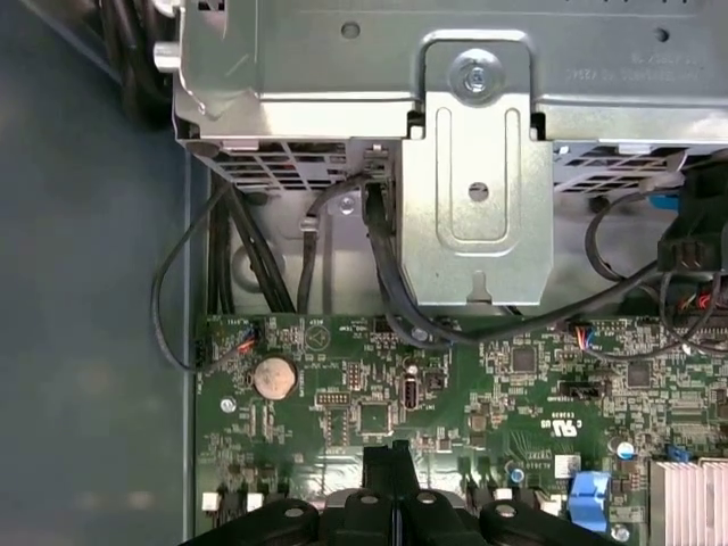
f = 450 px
Question: Point to a round silver battery. Format: JSON
Answer: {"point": [274, 375]}

Question: Find the grey metal cage. Give the pixel, then the depth in centimetres. Format: JSON
Answer: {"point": [478, 172], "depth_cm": 14}

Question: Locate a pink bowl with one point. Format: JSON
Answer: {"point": null}

